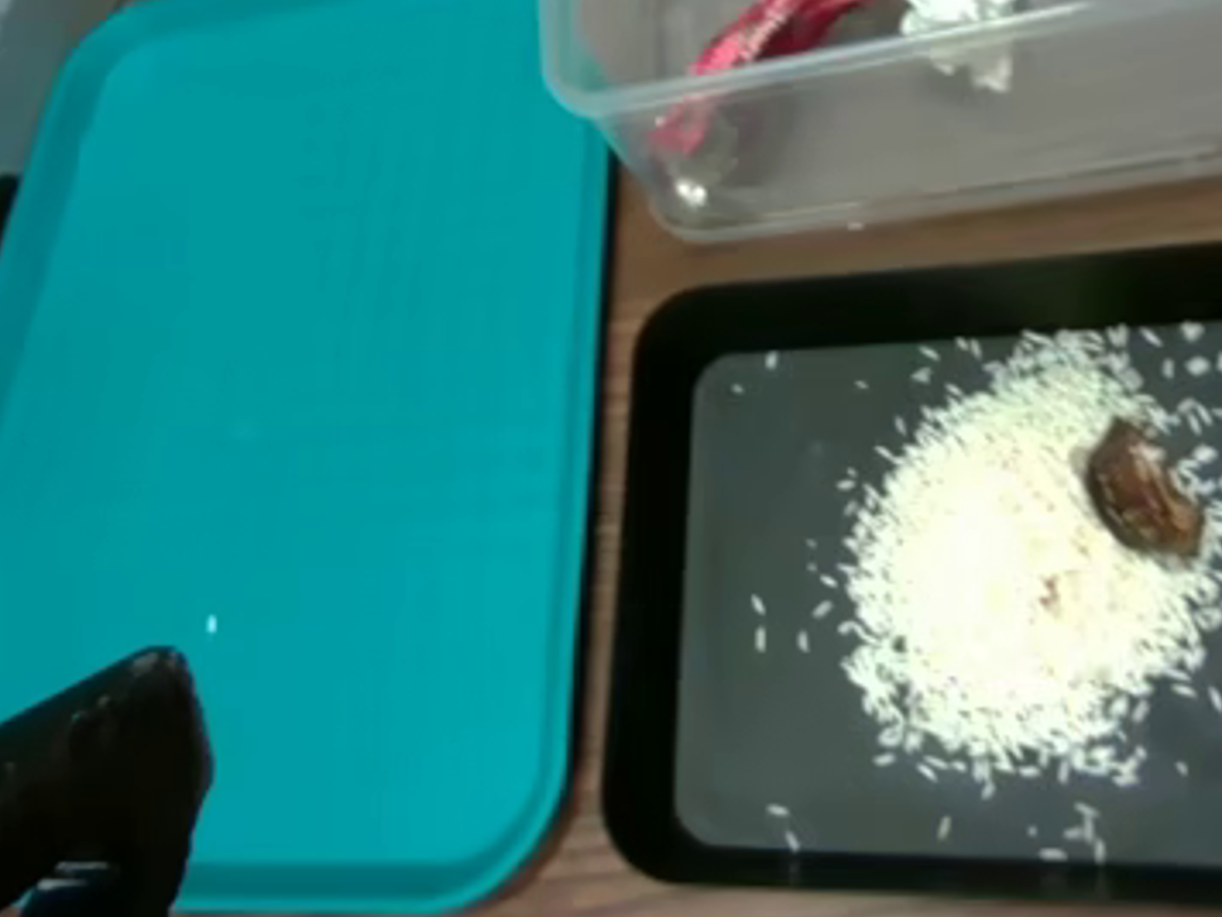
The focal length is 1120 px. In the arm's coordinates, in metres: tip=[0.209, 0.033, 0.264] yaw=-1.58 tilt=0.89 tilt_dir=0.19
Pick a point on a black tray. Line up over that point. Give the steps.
Black tray: at (743, 733)
Going straight down, the gripper lands at: (943, 795)
Error right in the picture ≈ -0.062 m
Error up in the picture ≈ 0.018 m
Picture right, in the arm's axes = (cos(yaw), sin(yaw)) = (cos(-1.58), sin(-1.58)) = (-0.009, -1.000)
Picture up, in the arm's axes = (-sin(yaw), cos(yaw)) = (1.000, -0.009)
Move = error right · picture right + error up · picture up = -0.062 · (-0.009, -1.000) + 0.018 · (1.000, -0.009) = (0.019, 0.062) m
Target = tip + move = (0.209, 0.033) + (0.019, 0.062) = (0.228, 0.095) m
Distance to move = √(0.019² + 0.062²) = 0.065 m
Lined up already (within 0.02 m)? 0.065 ≥ 0.02, so no
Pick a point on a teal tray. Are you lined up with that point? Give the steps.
Teal tray: at (262, 479)
Going straight down, the gripper lands at: (943, 795)
Error right in the picture ≈ -0.262 m
Error up in the picture ≈ 0.116 m
Picture right, in the arm's axes = (cos(yaw), sin(yaw)) = (cos(-1.58), sin(-1.58)) = (-0.009, -1.000)
Picture up, in the arm's axes = (-sin(yaw), cos(yaw)) = (1.000, -0.009)
Move = error right · picture right + error up · picture up = -0.262 · (-0.009, -1.000) + 0.116 · (1.000, -0.009) = (0.118, 0.261) m
Target = tip + move = (0.209, 0.033) + (0.118, 0.261) = (0.327, 0.294) m
Distance to move = √(0.118² + 0.261²) = 0.286 m
Lined up (within 0.02 m)? 0.286 ≥ 0.02, so no
